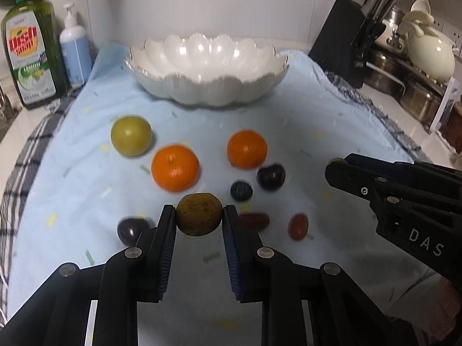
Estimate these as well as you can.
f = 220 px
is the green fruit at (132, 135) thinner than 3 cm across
No
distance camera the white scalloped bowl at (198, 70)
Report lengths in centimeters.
Approx. 43.7 cm
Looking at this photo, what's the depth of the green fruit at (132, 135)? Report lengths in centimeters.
Approx. 22.8 cm
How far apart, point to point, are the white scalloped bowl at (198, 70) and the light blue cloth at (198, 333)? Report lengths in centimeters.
Approx. 43.9 cm
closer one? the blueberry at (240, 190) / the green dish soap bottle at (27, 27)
The blueberry
